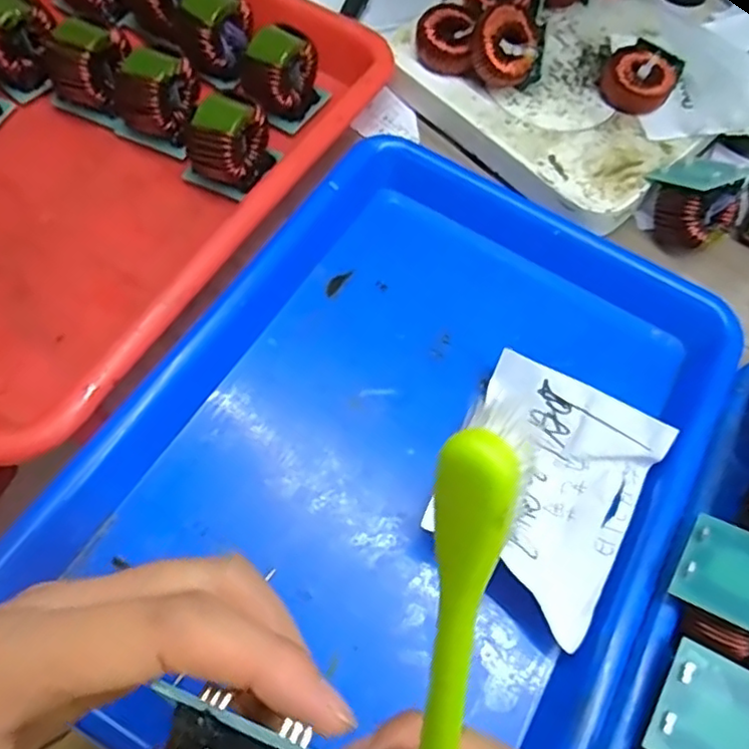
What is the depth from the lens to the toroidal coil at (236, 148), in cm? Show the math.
Edges: (230, 95), (230, 187)
Actual span parallel to the image plane ≈ 5.3 cm
Apparent span = 187 - 95 = 92 px
Focal length ≈ 630 px
Distance from the camera = focal length * actual span / apparent span = 630 * 5.3 / 92 = 36.3 cm
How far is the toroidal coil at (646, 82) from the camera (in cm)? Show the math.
Edges: (655, 46), (620, 112)
Actual span parallel to the image plane ≈ 4.9 cm
Apparent span = sqrt((655 - 620)^2 + (112 - 46)^2) = 75 px
Distance from the camera = focal length * actual span / apparent span = 630 * 4.9 / 75 = 41.2 cm
